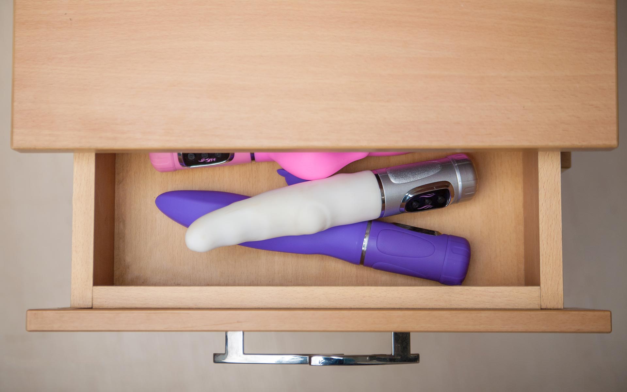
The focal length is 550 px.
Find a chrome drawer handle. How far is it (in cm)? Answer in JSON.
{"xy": [316, 359], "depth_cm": 39.5}
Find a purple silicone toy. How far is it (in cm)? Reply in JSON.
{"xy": [345, 240], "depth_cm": 39.1}
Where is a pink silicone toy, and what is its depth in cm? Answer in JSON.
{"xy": [285, 162], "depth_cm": 38.3}
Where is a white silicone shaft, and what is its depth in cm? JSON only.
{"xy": [290, 212], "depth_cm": 35.9}
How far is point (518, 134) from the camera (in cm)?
32.0
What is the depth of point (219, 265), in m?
0.41
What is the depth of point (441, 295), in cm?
35.0
